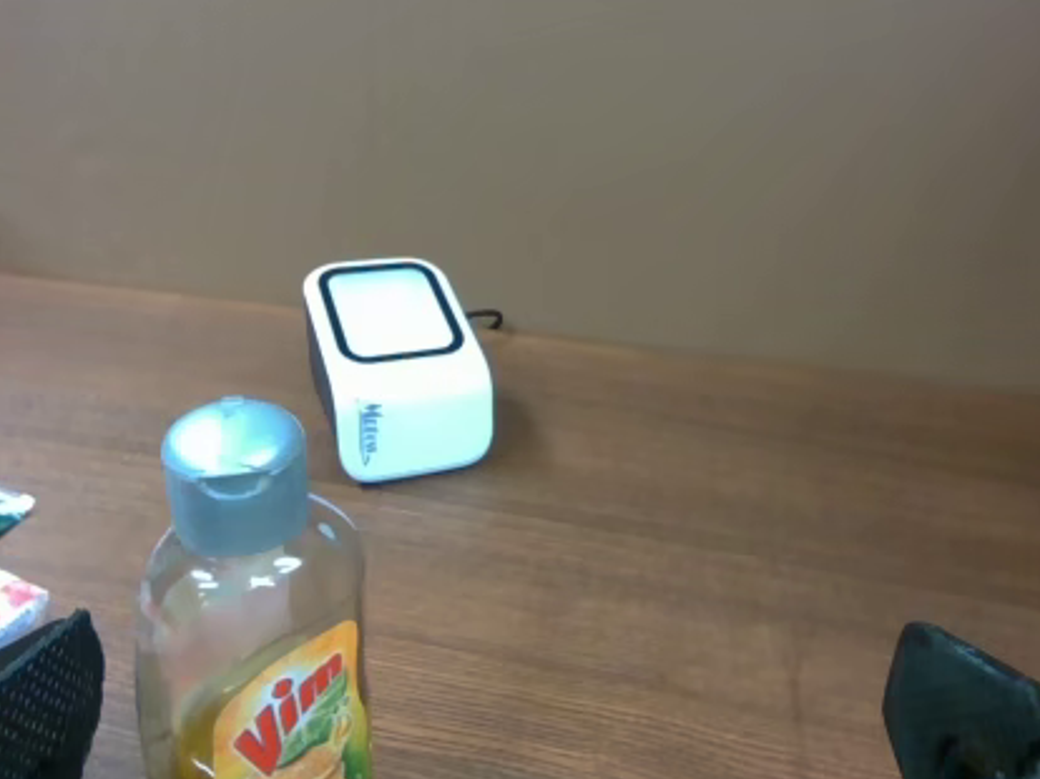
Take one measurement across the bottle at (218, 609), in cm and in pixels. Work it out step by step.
Real size ≈ 5.3 cm
Endpoints: (138, 613), (359, 604)
Size in pixels = √((359 − 138)² + (613 − 604)²) = 221 px
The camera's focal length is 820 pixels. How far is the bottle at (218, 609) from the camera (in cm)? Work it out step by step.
Distance from the camera = focal length × real size / size in pixels = 820 × 5.3 / 221 = 19.7 cm
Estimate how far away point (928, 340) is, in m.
0.59
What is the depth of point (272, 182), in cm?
62.7
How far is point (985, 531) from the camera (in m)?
0.44
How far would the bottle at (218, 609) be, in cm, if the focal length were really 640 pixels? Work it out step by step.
Distance from the camera = focal length × real size / size in pixels = 640 × 5.3 / 221 = 15.3 cm
